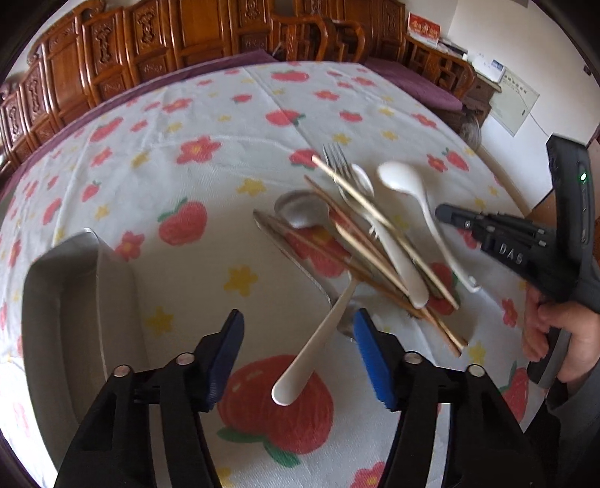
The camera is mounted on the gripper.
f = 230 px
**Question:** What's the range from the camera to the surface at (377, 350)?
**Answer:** 3 in

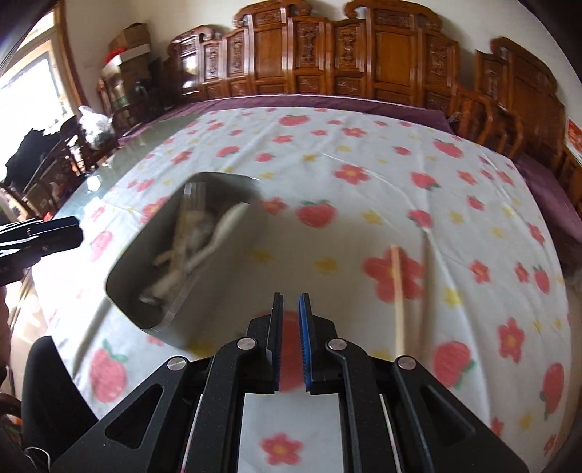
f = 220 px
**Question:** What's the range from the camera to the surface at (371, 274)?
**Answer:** 9 in

